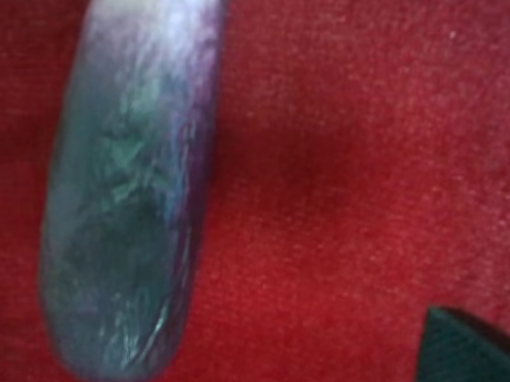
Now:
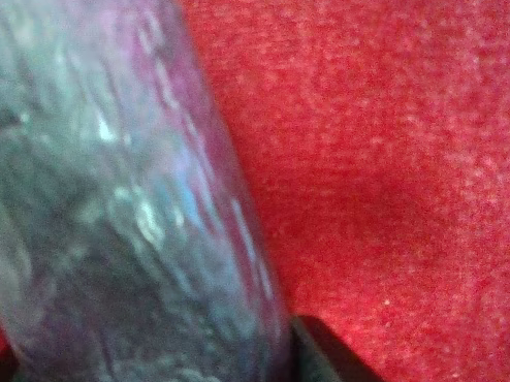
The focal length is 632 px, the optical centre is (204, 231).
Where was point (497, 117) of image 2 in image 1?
out of view
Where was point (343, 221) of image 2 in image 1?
[405, 242]
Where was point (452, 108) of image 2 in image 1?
[489, 178]
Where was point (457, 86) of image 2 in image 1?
[494, 164]
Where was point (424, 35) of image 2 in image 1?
[475, 128]
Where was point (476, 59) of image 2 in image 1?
[507, 148]
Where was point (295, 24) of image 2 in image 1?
[394, 108]
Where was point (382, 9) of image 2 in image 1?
[450, 108]
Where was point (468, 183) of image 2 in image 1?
[495, 231]
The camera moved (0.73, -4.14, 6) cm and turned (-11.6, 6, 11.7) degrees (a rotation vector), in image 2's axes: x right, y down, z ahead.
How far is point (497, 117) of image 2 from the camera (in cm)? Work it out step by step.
Match in image 1: out of view, so can't triangulate
Depth by eye ≈ 11.4 cm
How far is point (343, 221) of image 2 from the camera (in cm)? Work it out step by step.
Match in image 1: (405, 242)
Lens distortion: small
Without the rotation = (405, 242) rotated by (11.6, -6, -11.7) degrees = (323, 80)
Disparity in y = 80 - 221 = -141 px
Pixels from centre = 80 - 231 = -151 px
Depth = (focal length × move down - pixels from centre × move ahead) / disparity = (632 × (-4.14) - (-151) × 6) / (-141) = (-2616.48 - (-906)) / (-141) = -1710.48 / (-141) = 12.1 cm
